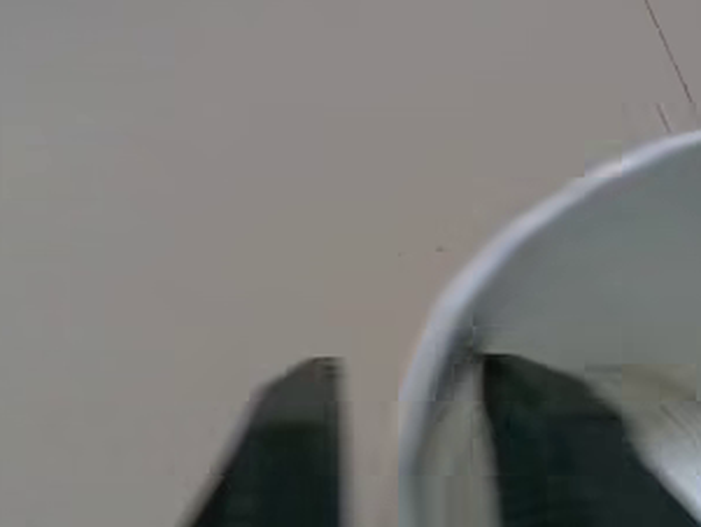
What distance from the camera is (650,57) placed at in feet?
0.716

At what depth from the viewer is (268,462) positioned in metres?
0.075

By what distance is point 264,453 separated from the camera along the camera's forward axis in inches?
3.00

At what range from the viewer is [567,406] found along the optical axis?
0.081 m

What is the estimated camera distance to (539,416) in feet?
0.264
